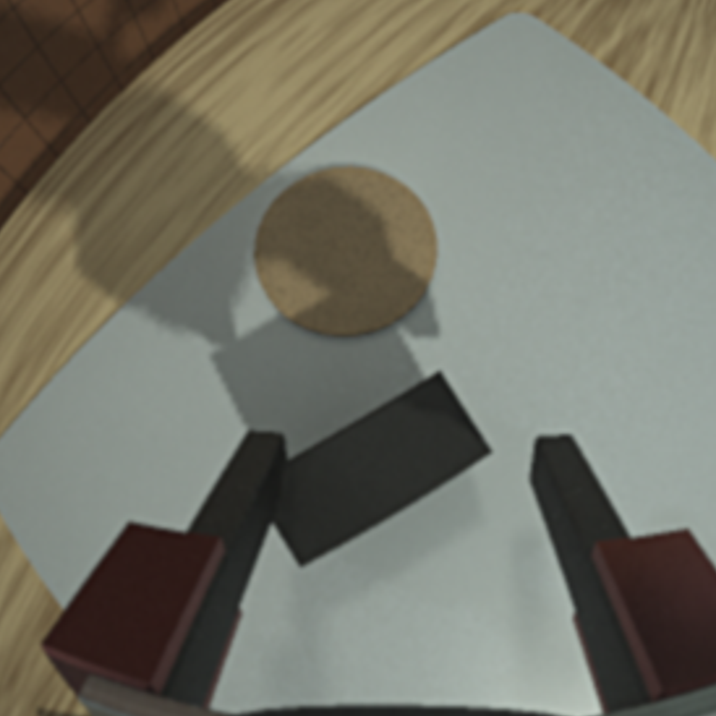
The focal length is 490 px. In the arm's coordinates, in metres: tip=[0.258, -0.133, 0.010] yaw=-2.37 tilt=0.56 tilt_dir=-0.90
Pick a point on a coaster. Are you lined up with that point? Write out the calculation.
Coaster: at (346, 252)
Going straight down, the gripper lands at: (407, 459)
Error right in the image ~ -0.027 m
Error up in the image ~ 0.090 m
Image right, in the arm's axes = (cos(yaw), sin(yaw)) = (cos(-2.37), sin(-2.37)) = (-0.717, -0.697)
Image up, in the arm's axes = (-sin(yaw), cos(yaw)) = (0.697, -0.717)
Move = error right * image right + error up * image up = -0.027 * (-0.717, -0.697) + 0.090 * (0.697, -0.717) = (0.082, -0.046) m
Target = tip + move = (0.258, -0.133) + (0.082, -0.046) = (0.340, -0.179) m
Distance to move = sqrt(0.082**2 + (-0.046)**2) = 0.094 m
Lined up (within 0.02 m)? 0.094 >= 0.02, so no
